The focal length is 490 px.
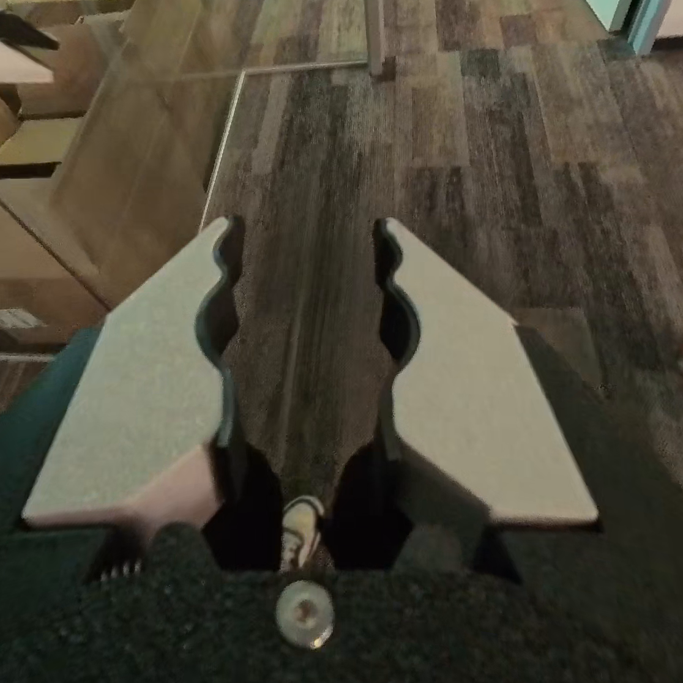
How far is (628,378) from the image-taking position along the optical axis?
1249 mm

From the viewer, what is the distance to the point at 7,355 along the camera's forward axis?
143.7cm

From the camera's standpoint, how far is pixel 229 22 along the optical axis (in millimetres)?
2110

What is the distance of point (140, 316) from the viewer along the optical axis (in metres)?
0.094

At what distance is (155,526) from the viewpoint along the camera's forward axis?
67mm

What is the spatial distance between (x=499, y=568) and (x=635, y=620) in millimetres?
15

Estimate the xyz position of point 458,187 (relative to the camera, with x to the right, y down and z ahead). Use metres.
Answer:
(0.368, -0.517, 1.551)

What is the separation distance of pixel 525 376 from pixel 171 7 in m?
1.733

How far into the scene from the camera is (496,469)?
0.237ft

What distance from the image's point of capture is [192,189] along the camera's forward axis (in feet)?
4.949

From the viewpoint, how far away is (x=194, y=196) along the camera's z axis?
60.11 inches

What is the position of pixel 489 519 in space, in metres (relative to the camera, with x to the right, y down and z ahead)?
(0.018, 0.021, 0.067)

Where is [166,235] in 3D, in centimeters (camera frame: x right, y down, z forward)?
(-51.7, -32.4, 137.1)

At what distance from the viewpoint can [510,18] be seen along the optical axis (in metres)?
1.893
